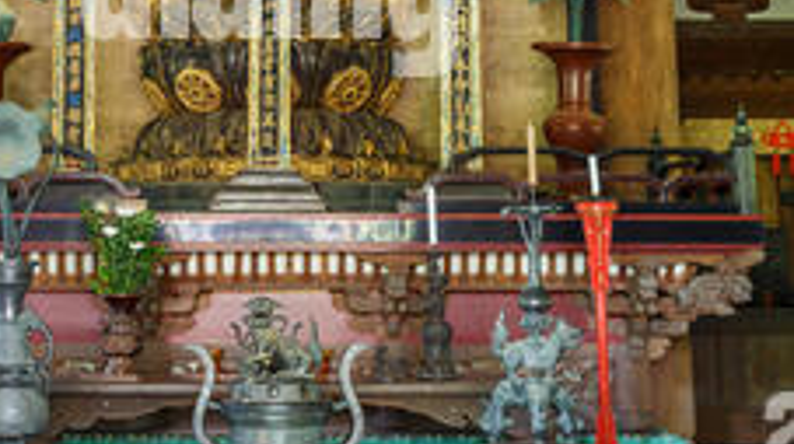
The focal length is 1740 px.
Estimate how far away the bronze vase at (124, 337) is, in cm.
537.9
